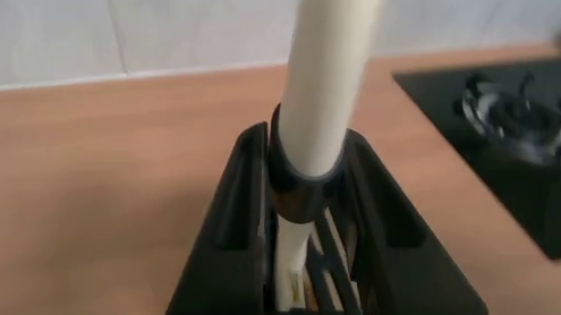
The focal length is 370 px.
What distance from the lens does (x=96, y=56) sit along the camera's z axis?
0.57 meters

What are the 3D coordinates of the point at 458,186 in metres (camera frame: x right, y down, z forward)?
(0.259, 0.042, 0.540)

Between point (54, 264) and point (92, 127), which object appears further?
point (92, 127)

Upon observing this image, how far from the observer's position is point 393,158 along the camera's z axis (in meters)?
0.56

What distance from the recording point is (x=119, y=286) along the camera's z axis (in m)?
0.37

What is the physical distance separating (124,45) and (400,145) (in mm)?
463

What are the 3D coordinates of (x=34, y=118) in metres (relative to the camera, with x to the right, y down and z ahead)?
(-0.347, -0.055, 0.511)

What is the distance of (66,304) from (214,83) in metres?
0.40

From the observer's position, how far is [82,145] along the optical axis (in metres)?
0.49

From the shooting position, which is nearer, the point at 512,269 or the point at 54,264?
the point at 54,264

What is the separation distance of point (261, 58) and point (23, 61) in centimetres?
37.9

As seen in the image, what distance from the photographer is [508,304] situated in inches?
16.73

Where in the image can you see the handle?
(326, 71)

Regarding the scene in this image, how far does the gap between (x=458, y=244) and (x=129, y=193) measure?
41.5 cm

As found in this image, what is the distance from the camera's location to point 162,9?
0.56 meters

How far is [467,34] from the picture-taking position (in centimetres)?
82.2

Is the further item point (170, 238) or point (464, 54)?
point (464, 54)

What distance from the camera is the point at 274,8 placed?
0.62 meters
